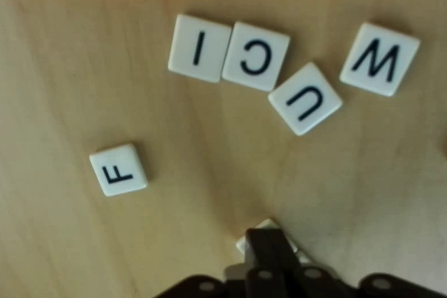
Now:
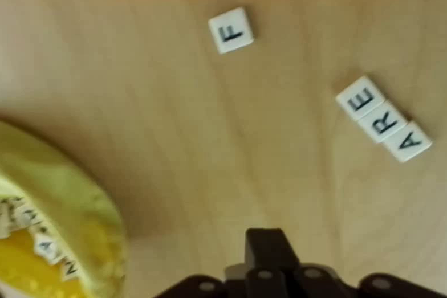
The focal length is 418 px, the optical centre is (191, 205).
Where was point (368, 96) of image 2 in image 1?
hidden
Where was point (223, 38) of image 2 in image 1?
[108, 179]
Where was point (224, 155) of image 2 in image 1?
out of view
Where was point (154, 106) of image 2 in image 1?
[22, 247]
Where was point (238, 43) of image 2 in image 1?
[128, 187]
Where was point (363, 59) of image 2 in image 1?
[284, 219]
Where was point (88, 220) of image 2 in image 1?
out of view
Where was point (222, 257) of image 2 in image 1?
out of view
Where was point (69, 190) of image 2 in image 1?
out of view
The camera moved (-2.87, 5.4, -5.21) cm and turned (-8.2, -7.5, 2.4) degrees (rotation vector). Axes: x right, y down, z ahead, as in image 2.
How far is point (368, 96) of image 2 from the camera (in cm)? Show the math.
In image 1: hidden, so can't triangulate
Estimated depth ≈ 21.9 cm
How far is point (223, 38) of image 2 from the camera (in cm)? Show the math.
In image 1: (108, 179)
Lens distortion: small
Without the rotation = (108, 179) rotated by (8.2, 7.5, -2.4) degrees = (161, 121)
Parallax in y = 121 - 38 = 83 px
Pixels from centre = 121 - 205 = -84 px
Depth = (focal length × move down - pixels from centre × move ahead) / parallax = (418 × 5.4 - (-84) × (-5.21)) / 83 = (2257.2 - 437.64) / 83 = 1819.56 / 83 = 21.9 cm
